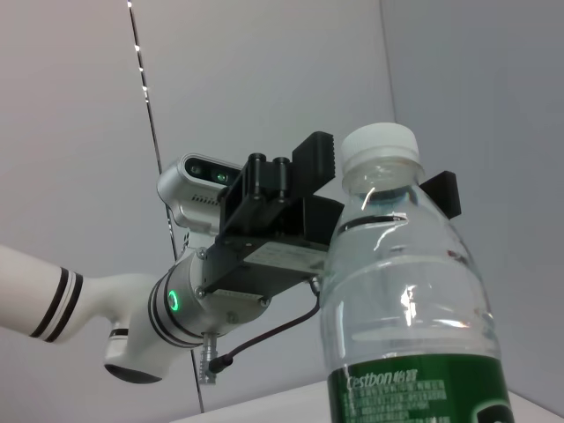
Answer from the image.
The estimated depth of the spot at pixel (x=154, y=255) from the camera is 73.8 centimeters.
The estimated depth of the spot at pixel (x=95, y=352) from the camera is 72.3 centimeters.
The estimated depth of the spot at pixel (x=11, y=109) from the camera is 68.5 centimeters.
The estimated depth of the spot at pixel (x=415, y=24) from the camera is 73.6 centimeters.
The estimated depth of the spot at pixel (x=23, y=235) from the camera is 69.4 centimeters.
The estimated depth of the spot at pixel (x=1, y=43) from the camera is 67.8 centimeters.
